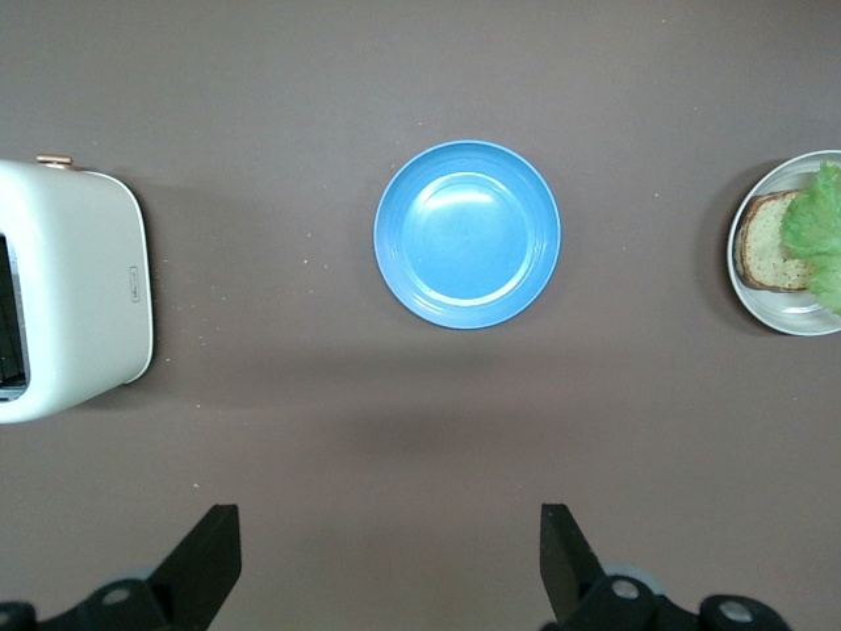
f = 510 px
> Determine if the end effector, advanced 52 cm along its pointing direction, would still be short of the blue plate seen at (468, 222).
Nope
> the move, not forward, that aims the claw at the toaster? (in cm) Answer in a sentence.
Along its own axes, the gripper should go toward the toaster by 29.7 cm left and 8.9 cm up.
> Operator question: how far should I jog the arm left/right and up/down to center on the blue plate? (in cm) Answer in a sentence.
Getting the TCP in line with the blue plate takes 5.7 cm right and 13.5 cm up.
